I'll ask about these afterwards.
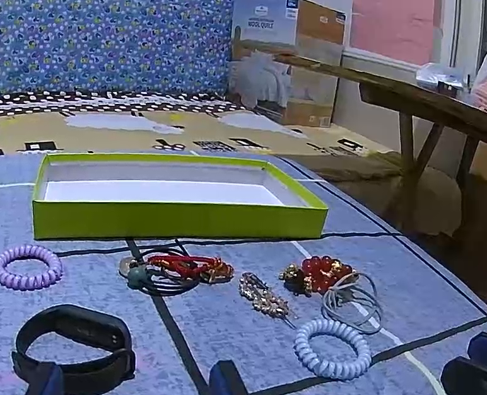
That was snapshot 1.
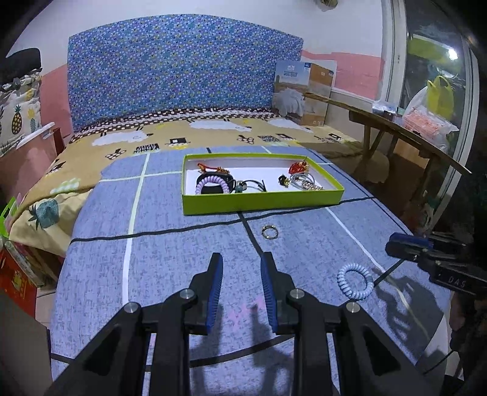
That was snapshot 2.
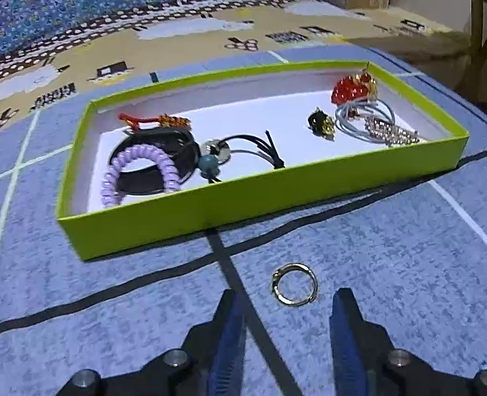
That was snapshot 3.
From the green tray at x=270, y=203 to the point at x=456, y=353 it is 12.7cm.
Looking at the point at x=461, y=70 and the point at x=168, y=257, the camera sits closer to the point at x=168, y=257.
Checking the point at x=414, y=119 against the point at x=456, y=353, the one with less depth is the point at x=456, y=353.
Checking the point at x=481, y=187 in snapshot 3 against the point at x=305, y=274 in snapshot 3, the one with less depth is the point at x=305, y=274 in snapshot 3.
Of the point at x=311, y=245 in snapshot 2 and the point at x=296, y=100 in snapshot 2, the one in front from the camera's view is the point at x=311, y=245 in snapshot 2.
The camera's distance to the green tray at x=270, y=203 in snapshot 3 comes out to 17.4cm.
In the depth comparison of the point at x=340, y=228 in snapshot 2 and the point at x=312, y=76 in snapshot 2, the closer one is the point at x=340, y=228 in snapshot 2.
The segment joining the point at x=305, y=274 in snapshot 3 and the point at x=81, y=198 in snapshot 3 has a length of 14.6cm.
